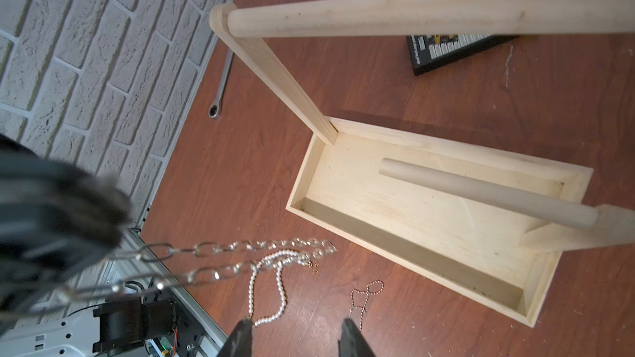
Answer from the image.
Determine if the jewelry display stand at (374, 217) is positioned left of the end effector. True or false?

false

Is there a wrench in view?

Yes, near the wall.

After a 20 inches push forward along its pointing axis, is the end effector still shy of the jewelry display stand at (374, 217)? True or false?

false

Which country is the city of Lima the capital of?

Peru

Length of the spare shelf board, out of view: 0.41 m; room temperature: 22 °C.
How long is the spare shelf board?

0.41 m

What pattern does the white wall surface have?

A brick pattern

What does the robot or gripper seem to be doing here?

It seems to be hanging jewelry on a wooden stand.

